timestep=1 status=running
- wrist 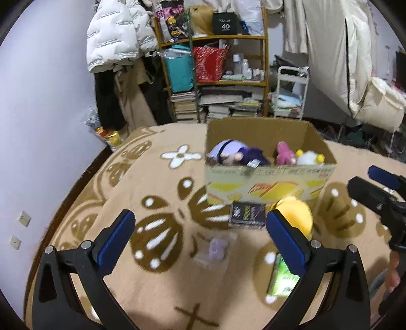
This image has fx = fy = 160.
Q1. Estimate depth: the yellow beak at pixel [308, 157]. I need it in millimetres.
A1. about 231 millimetres

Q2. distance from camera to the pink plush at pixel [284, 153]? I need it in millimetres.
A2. about 316 millimetres

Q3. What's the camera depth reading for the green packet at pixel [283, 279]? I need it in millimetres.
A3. about 164 millimetres

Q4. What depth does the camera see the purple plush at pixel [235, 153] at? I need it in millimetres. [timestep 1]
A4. about 223 millimetres

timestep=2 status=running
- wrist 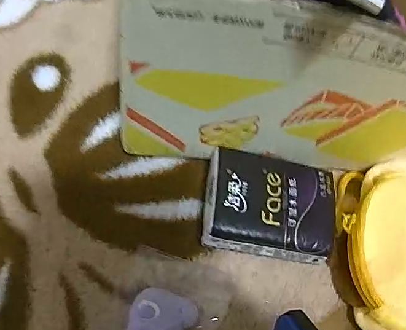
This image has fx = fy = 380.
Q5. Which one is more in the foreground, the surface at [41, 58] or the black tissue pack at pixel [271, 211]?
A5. the black tissue pack at pixel [271, 211]

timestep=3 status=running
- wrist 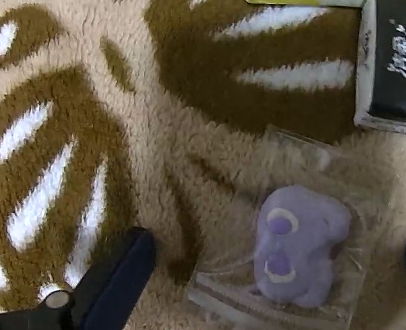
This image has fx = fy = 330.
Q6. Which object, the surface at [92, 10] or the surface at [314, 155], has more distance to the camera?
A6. the surface at [92, 10]

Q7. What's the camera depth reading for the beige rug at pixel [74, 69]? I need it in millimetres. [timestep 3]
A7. about 131 millimetres

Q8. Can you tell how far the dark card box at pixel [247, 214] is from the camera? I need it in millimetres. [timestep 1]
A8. about 255 millimetres

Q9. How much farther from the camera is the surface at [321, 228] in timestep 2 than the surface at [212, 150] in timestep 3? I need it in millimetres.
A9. 58 millimetres

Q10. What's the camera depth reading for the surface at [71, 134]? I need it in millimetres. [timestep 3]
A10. about 131 millimetres

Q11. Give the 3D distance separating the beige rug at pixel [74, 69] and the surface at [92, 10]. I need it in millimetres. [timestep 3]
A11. about 28 millimetres

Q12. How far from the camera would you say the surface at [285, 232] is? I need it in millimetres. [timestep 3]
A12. about 100 millimetres

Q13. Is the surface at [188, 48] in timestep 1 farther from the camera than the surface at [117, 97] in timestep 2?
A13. yes

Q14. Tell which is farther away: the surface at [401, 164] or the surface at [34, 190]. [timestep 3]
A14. the surface at [34, 190]

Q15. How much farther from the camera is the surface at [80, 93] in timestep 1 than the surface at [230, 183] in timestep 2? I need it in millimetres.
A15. 622 millimetres

